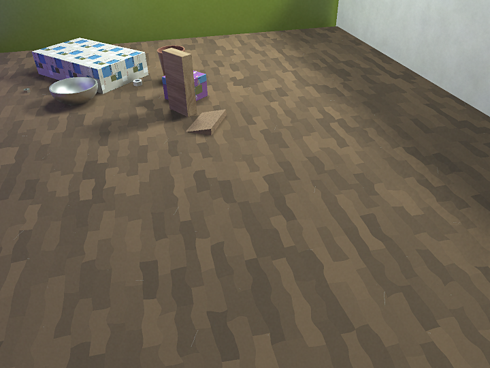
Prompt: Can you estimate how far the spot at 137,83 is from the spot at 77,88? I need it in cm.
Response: 14 centimetres.

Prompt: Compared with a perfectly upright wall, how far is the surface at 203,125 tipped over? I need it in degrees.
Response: 76°.

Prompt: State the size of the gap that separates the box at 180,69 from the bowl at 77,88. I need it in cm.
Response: 17 centimetres.

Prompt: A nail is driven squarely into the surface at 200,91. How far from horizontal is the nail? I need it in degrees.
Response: 0°.

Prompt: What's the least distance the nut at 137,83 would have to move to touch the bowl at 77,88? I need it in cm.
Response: 9 centimetres.

